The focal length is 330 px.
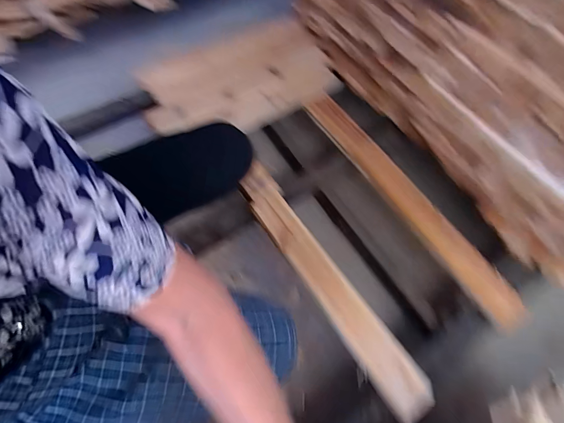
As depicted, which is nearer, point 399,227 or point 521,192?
point 521,192

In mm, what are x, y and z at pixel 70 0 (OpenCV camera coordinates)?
(-529, -530, 837)

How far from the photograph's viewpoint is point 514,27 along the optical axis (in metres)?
0.569

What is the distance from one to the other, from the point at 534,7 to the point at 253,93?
1.877ft

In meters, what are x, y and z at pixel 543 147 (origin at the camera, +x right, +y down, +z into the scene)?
(0.489, -0.121, 0.625)

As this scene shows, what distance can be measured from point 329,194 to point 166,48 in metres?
0.612

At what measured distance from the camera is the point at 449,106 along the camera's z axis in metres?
0.747

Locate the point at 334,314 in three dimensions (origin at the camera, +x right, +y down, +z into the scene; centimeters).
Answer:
(10.7, 21.0, 67.7)

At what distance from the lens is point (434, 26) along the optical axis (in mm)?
679

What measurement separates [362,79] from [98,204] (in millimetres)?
844

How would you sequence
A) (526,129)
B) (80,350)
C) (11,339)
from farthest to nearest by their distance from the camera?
(526,129) → (80,350) → (11,339)

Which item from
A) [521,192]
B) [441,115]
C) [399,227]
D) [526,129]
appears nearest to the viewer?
[526,129]

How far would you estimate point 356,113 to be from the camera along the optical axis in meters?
0.954

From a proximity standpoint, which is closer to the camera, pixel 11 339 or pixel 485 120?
pixel 11 339

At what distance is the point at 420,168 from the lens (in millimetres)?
881

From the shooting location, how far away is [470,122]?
0.723 metres

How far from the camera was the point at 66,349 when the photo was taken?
0.375 metres

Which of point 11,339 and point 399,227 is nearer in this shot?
point 11,339

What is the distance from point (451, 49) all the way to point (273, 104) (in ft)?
1.400

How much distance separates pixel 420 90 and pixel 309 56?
0.328 meters

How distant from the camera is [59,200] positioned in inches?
7.83

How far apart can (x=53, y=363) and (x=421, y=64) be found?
0.850 meters

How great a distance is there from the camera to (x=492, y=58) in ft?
2.050
